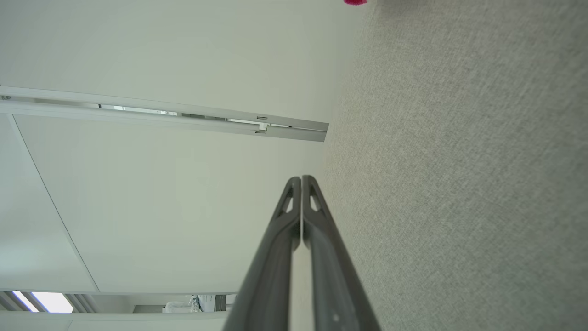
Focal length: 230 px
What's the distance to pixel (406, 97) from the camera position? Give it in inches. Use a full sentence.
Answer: The distance between the lens and pixel (406, 97) is 8.0in.
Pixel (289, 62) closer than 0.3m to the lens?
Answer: nope
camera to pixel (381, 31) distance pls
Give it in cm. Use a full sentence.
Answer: From where the picture was taken, pixel (381, 31) is about 26.1cm away.
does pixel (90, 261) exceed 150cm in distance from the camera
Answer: nope
